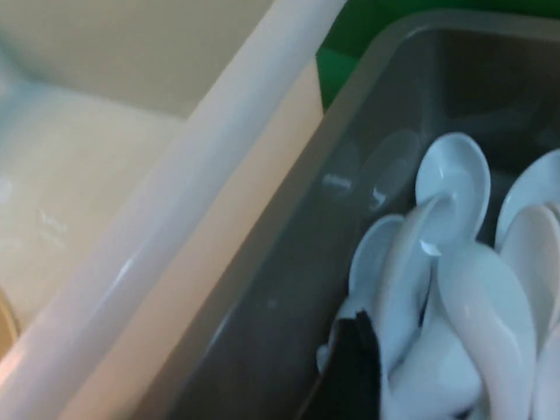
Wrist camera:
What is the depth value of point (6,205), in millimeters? Roughly 445 millimeters.
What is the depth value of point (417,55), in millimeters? Roughly 276 millimeters.
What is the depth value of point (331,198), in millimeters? Roughly 251 millimeters.
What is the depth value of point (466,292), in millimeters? Roughly 235 millimeters.
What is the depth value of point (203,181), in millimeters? Roughly 201 millimeters.
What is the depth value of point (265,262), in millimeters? Roughly 222 millimeters.
